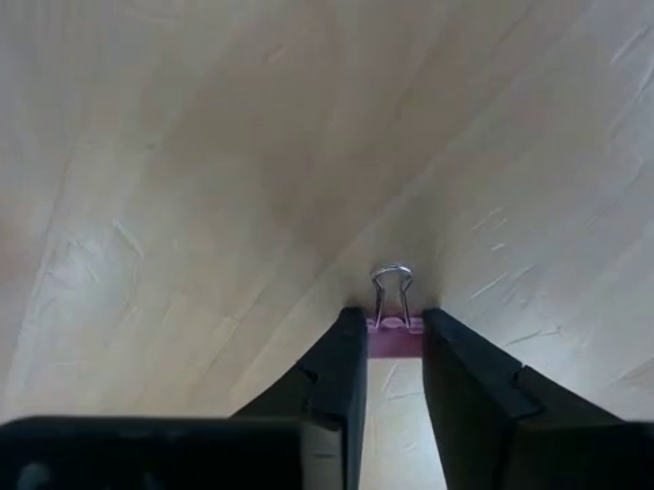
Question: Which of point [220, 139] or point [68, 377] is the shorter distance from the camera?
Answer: That would be point [220, 139].

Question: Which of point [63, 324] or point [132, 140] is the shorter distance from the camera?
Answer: That would be point [132, 140].

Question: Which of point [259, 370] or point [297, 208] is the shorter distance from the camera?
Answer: That would be point [297, 208].

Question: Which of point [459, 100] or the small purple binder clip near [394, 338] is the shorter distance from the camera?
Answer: That would be point [459, 100].

